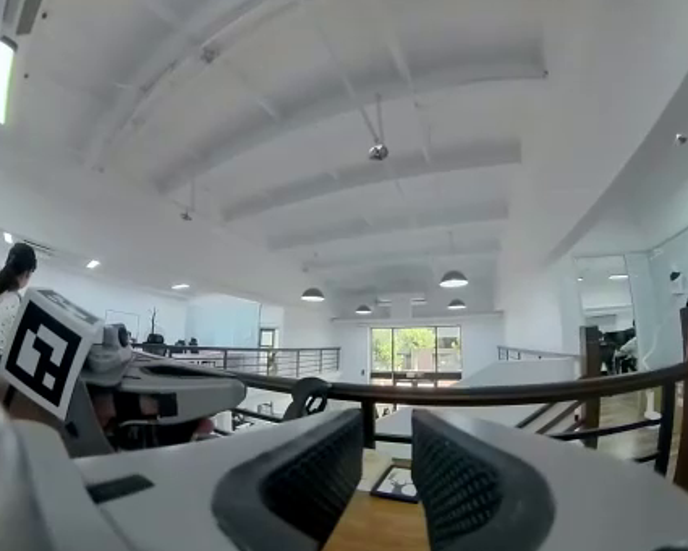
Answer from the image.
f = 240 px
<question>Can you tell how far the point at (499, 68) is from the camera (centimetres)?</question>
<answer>158.0 cm</answer>
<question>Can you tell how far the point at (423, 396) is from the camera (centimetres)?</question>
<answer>88.3 cm</answer>
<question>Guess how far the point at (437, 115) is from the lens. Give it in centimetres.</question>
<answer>238.7 cm</answer>
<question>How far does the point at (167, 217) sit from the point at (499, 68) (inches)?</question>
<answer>214.7 in</answer>
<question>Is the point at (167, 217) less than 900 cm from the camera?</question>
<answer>yes</answer>
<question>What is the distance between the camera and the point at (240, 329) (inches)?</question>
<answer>212.0 in</answer>
